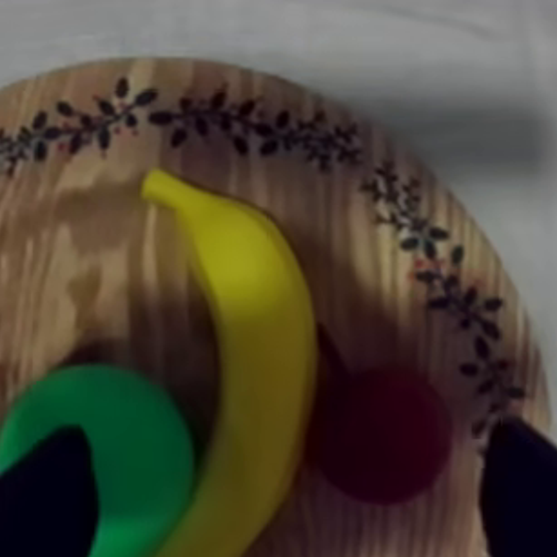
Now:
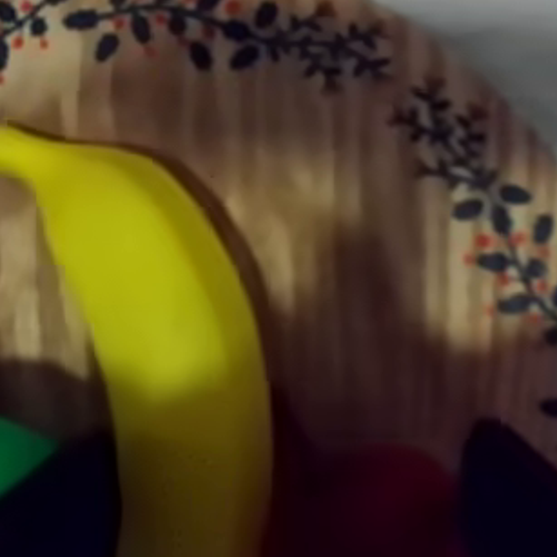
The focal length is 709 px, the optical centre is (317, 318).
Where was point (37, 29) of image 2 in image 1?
[130, 122]
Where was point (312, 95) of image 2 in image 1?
[312, 172]
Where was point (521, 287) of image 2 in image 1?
[443, 292]
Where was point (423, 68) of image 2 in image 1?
[381, 155]
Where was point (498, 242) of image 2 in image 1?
[428, 264]
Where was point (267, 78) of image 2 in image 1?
[283, 161]
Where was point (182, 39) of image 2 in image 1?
[228, 134]
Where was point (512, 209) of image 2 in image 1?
[437, 243]
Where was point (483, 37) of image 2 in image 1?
[419, 132]
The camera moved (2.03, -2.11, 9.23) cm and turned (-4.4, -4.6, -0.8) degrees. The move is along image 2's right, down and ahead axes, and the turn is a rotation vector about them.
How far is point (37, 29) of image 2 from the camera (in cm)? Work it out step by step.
In image 1: (130, 122)
Lens distortion: too large to triangulate
Depth by eye ~ 15.2 cm
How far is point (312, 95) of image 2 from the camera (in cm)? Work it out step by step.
In image 1: (312, 172)
Lens distortion: too large to triangulate
Depth by eye ~ 15.6 cm
